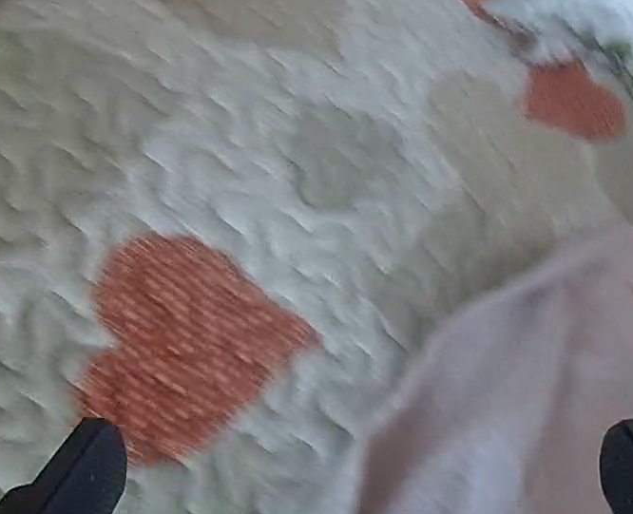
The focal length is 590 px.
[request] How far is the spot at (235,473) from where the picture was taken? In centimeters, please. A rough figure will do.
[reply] 19 cm.
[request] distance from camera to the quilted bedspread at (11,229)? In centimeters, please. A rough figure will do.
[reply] 21 cm, roughly.
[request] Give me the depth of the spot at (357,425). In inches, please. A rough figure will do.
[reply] Close to 9 in.
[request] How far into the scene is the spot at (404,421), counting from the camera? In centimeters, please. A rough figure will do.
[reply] Around 20 cm.
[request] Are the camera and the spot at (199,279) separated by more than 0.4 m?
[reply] No.
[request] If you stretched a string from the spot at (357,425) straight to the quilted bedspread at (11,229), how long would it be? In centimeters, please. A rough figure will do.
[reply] It's about 15 cm.
